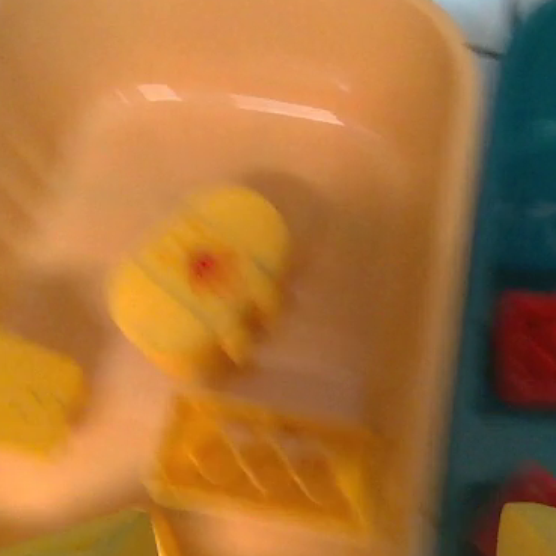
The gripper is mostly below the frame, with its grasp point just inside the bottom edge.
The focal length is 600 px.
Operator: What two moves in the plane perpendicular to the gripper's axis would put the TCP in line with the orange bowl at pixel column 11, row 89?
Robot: left 4.2 inches, then up 2.1 inches
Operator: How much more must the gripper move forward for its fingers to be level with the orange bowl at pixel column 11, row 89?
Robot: 5.9 inches
